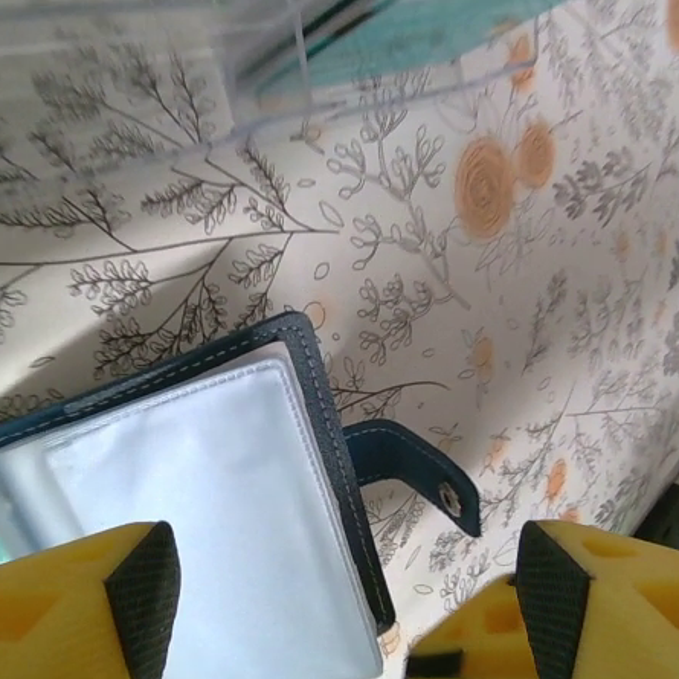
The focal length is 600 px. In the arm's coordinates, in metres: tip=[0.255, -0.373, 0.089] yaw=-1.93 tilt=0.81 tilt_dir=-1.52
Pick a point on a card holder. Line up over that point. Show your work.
Card holder: at (222, 435)
Going straight down, the gripper lands at: (183, 463)
Gap right in the image ~ 0.008 m
Gap up in the image ~ 0.005 m
Image right, in the arm's axes = (cos(yaw), sin(yaw)) = (cos(-1.93), sin(-1.93)) = (-0.352, -0.936)
Image up, in the arm's axes = (-sin(yaw), cos(yaw)) = (0.936, -0.352)
Move = gap right * image right + gap up * image up = 0.008 * (-0.352, -0.936) + 0.005 * (0.936, -0.352) = (0.002, -0.009) m
New position = tip + move = (0.255, -0.373) + (0.002, -0.009) = (0.257, -0.382) m
Length of the move = sqrt(0.002**2 + (-0.009)**2) = 0.009 m
Lined up to begin with (within 0.02 m)? 0.009 < 0.02, so yes
